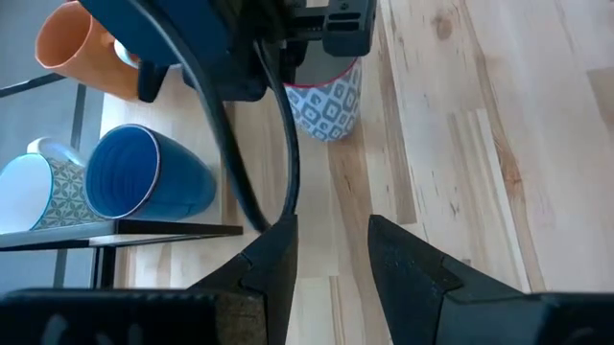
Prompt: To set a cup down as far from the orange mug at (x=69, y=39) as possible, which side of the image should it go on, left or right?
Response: Right

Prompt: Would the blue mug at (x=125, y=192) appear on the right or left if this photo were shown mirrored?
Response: Right

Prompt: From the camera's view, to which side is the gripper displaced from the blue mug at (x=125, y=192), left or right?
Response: Right

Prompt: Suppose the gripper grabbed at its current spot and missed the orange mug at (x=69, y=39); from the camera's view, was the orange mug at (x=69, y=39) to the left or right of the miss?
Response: Left

